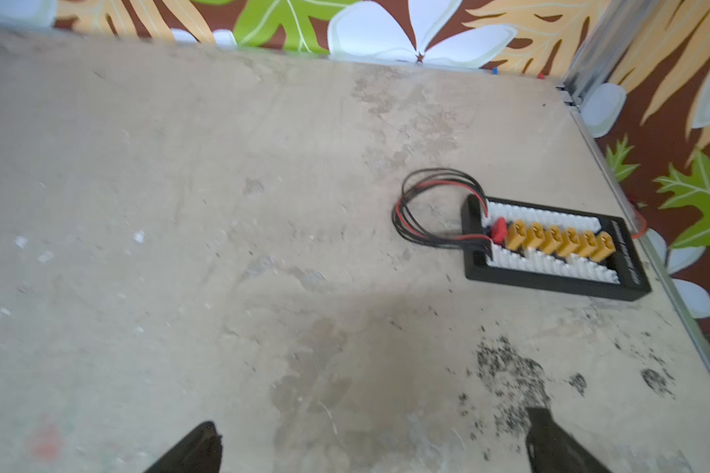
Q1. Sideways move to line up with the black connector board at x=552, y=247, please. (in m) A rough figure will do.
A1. 0.14 m to the right

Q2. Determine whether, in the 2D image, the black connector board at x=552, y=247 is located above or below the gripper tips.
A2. above

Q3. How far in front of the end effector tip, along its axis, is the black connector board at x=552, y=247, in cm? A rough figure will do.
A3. 16 cm

